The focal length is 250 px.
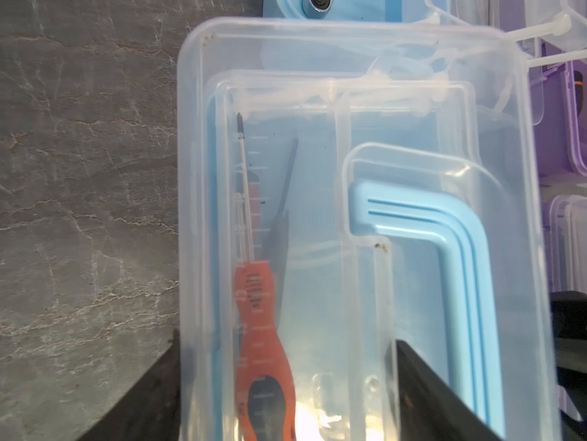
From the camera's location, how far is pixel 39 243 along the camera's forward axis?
15.6 centimetres

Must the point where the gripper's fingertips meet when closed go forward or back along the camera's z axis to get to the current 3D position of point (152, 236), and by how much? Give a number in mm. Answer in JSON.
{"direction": "forward", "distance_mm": 87}

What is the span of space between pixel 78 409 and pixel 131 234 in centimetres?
11.4

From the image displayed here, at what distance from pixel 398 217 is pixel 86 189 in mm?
202

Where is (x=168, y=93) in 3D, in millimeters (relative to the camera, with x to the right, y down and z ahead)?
(-101, -96, 193)

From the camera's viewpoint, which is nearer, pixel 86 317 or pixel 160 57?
pixel 86 317

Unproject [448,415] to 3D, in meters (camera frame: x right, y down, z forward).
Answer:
(0.038, 0.045, 0.064)

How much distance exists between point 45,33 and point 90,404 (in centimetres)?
24.4

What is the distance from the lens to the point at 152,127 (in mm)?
187

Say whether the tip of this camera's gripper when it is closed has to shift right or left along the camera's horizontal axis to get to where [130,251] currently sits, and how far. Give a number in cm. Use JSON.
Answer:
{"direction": "left", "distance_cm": 11.6}

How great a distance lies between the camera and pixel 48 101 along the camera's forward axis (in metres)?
0.16

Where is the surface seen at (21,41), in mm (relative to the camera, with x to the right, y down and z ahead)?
(-188, -115, 158)

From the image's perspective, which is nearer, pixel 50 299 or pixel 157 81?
pixel 50 299

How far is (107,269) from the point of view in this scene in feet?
0.56

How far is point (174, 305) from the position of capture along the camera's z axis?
0.18 metres

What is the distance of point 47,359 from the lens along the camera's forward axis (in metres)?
0.15

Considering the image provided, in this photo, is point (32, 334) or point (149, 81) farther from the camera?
point (149, 81)

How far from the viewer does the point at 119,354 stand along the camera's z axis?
0.557ft

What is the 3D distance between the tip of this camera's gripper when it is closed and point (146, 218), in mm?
146

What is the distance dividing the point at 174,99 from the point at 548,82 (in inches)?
16.40

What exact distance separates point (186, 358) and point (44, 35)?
231mm

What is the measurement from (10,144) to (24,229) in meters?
0.05

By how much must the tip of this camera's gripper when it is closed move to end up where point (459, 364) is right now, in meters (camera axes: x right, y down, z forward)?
(0.072, 0.005, 0.009)

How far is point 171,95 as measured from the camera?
0.19m

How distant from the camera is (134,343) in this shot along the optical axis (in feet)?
0.57
